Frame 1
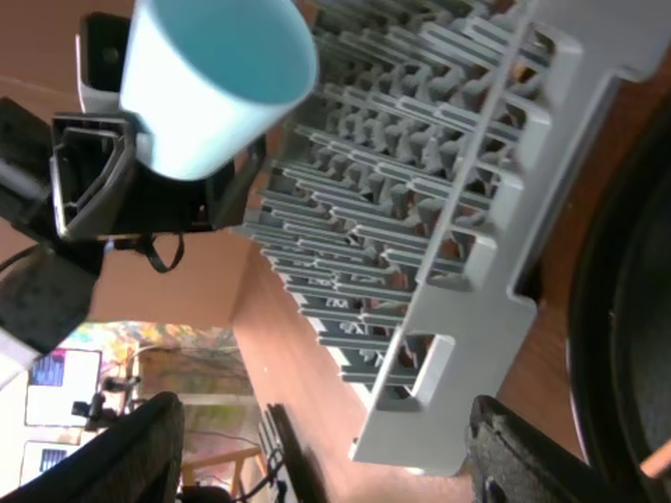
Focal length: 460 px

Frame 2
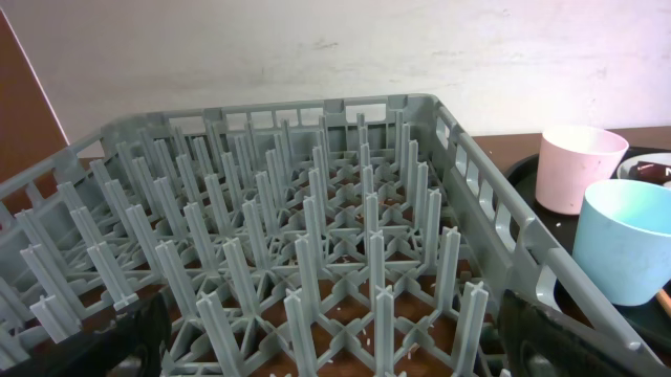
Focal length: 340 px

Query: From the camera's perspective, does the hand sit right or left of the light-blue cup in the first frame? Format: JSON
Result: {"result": "right"}
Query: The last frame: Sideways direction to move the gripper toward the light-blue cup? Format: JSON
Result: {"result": "right"}
